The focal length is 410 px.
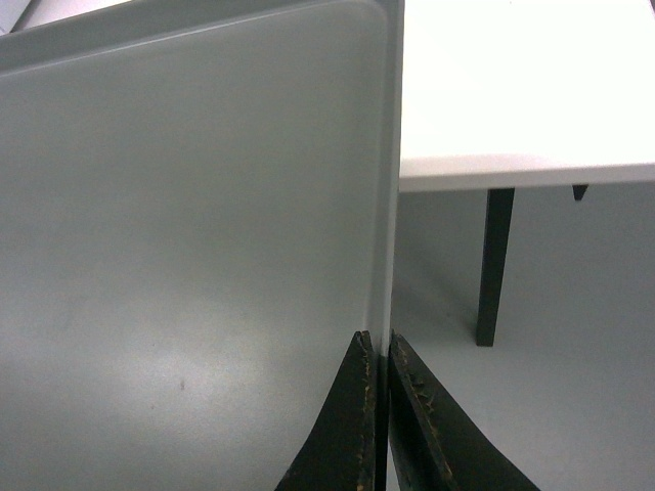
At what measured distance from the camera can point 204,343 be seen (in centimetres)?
12.2

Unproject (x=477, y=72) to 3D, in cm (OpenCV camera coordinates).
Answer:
(11.3, -14.6, 33.0)

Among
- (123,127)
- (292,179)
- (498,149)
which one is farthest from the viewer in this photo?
(498,149)

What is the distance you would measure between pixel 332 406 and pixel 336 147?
0.096m

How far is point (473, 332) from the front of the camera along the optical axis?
911 mm

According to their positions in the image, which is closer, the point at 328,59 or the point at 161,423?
the point at 161,423

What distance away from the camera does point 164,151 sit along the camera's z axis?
0.547ft

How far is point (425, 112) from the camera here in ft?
1.060

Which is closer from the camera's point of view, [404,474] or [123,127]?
[404,474]

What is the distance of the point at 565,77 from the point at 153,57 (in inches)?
11.24

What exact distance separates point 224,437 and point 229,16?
18.2 cm

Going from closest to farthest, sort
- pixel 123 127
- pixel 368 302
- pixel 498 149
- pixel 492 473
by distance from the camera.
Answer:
pixel 492 473, pixel 368 302, pixel 123 127, pixel 498 149

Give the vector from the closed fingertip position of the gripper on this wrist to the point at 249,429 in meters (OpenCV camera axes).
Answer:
(-0.032, 0.024, 0.007)

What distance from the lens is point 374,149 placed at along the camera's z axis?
0.139 meters

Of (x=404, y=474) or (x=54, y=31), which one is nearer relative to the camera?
(x=404, y=474)

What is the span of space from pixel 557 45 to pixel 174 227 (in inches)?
12.97

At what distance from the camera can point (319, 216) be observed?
0.433ft

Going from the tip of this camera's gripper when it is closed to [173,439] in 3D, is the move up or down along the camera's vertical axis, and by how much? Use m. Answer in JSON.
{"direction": "down", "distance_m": 0.029}

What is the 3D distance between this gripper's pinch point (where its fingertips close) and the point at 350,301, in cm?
1.8

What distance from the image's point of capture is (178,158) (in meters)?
0.162

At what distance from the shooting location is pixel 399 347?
9.0 cm

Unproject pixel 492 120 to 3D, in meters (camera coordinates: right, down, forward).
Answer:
(0.116, -0.099, 0.306)

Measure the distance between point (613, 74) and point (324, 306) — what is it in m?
0.311

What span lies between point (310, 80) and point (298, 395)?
11.9 centimetres

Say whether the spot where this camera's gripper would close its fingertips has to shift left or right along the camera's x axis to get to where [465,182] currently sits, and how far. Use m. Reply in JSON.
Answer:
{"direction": "right", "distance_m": 0.084}

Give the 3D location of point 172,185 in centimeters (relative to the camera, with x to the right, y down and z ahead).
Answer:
(-6.3, -2.6, 15.6)

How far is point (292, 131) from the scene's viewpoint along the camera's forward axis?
6.02 inches
